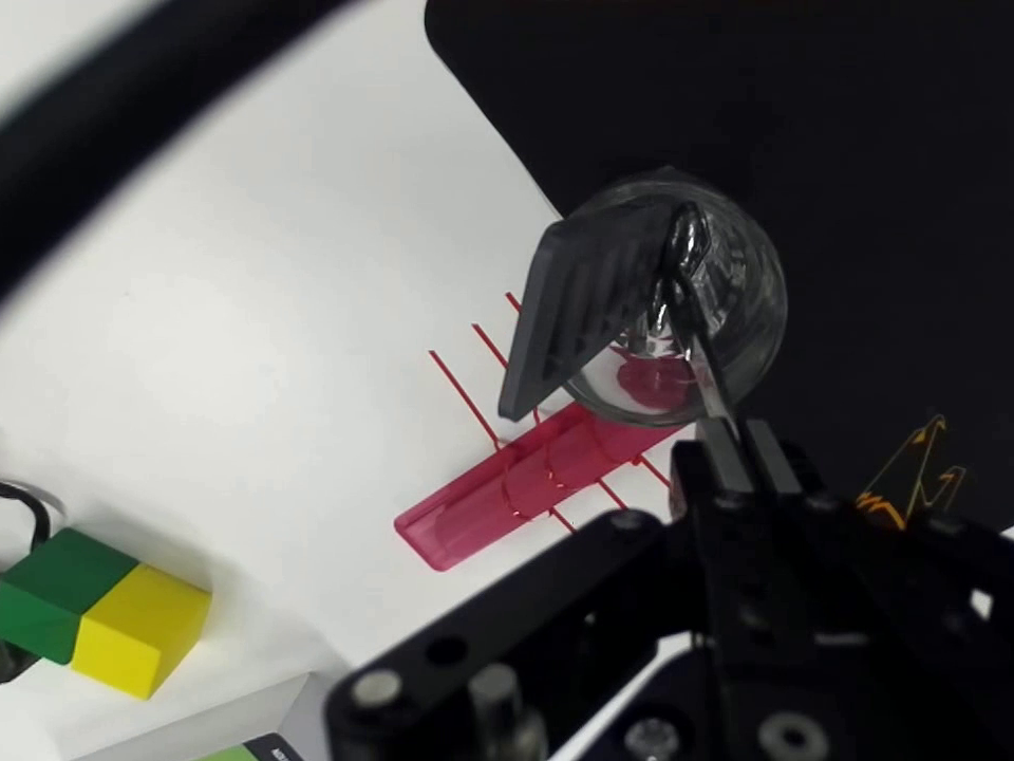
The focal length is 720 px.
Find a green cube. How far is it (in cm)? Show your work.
Pixel: (51, 588)
Edge pixels: (17, 563), (85, 611)
Apparent size = √((85 − 17)² + (611 − 563)²) = 83 px
Actual size ≈ 5.0 cm
Depth = focal length × actual size / apparent size = 720 × 5.0 / 83 = 43.4 cm
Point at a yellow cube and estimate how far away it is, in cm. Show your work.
Pixel: (141, 625)
Edge pixels: (89, 607), (187, 652)
Apparent size = √((187 − 89)² + (652 − 607)²) = 108 px
Actual size ≈ 6.1 cm
Depth = focal length × actual size / apparent size = 720 × 6.1 / 108 = 40.7 cm
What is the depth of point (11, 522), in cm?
45.2
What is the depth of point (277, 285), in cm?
36.6
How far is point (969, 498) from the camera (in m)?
0.368
